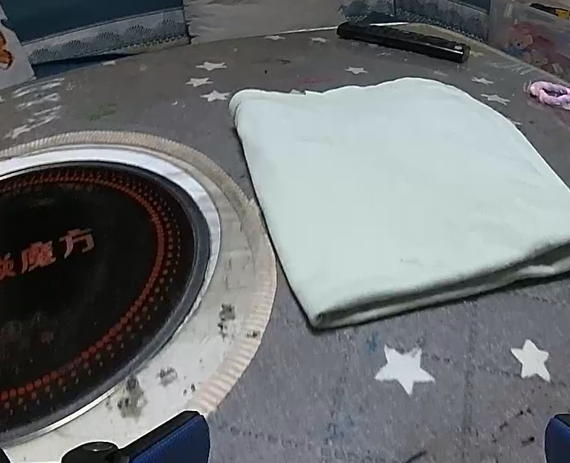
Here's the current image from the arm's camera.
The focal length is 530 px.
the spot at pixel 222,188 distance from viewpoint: 0.315 meters
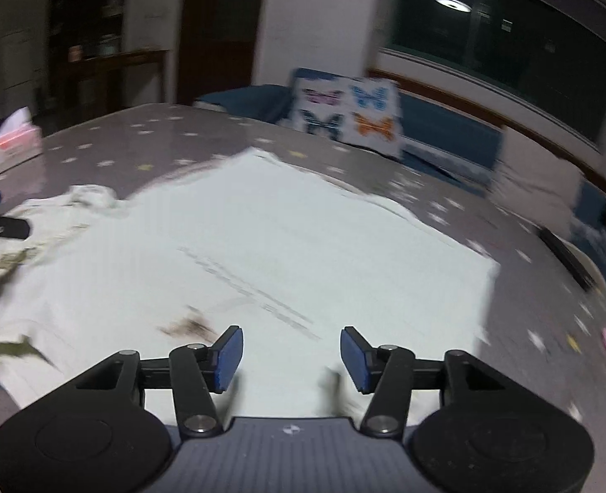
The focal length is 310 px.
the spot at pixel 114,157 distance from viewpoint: 0.417 meters
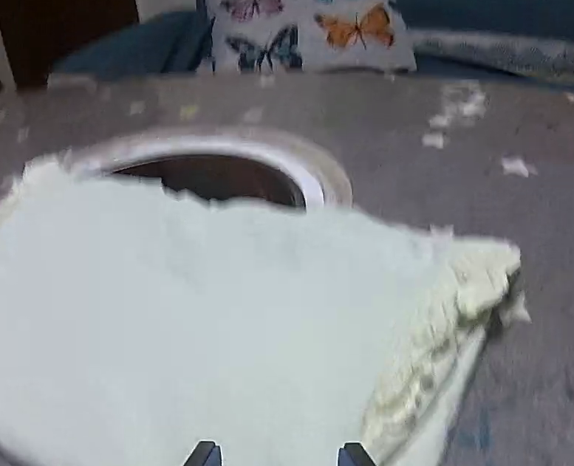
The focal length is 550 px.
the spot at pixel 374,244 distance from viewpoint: 0.306 meters
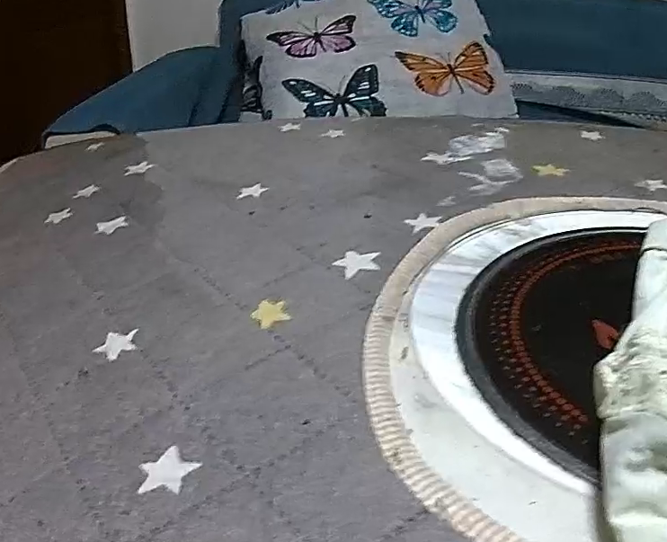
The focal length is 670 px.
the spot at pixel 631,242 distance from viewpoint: 0.358 meters
